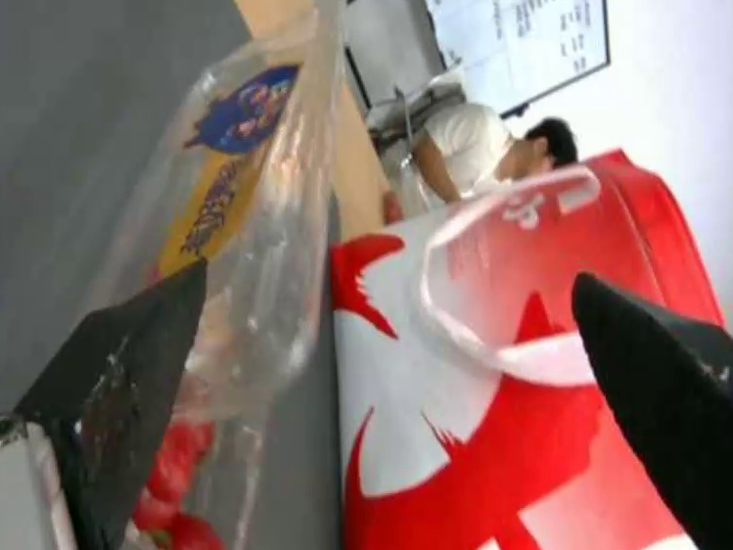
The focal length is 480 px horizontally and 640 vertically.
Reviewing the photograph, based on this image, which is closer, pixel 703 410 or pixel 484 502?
pixel 703 410

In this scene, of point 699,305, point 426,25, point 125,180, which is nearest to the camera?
point 125,180

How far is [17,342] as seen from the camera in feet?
0.568

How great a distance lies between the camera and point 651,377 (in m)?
0.099

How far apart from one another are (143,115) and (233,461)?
16.1 centimetres

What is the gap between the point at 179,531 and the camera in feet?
0.630

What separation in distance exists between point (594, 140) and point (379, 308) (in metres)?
3.415

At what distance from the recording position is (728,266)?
3.787 meters

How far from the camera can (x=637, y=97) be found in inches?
126.44

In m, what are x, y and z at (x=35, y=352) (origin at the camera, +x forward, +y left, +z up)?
(0.179, 0.129, -0.023)

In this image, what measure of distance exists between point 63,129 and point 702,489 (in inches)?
9.91

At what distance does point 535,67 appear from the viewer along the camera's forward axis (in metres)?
3.346

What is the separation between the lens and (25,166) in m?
0.193

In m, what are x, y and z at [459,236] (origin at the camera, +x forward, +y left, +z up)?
(0.390, -0.075, 0.023)

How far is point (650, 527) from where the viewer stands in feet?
0.986

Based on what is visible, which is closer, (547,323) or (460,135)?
(547,323)

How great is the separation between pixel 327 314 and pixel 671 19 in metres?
3.367

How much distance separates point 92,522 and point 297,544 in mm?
276

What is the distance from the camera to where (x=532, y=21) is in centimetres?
318.8

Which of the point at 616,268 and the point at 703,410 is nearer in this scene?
the point at 703,410

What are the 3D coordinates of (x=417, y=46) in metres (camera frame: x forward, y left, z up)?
(3.487, -0.364, 1.240)

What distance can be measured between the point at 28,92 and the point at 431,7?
3.281 metres

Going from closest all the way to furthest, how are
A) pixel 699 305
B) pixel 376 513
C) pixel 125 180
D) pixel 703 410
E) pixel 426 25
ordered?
pixel 703 410 → pixel 125 180 → pixel 699 305 → pixel 376 513 → pixel 426 25
